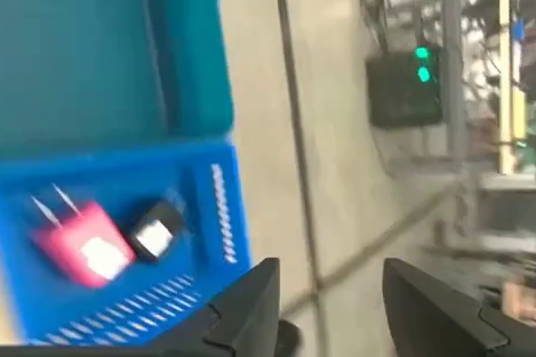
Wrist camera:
To centre the pink charger in a zoomed-in view, which direction should the view window pan, right or left?
1: left
2: right
=> 1
In a left-to-right scan of the image, is the pink charger met before or after the midpoint?
1: after
2: before
=> 2
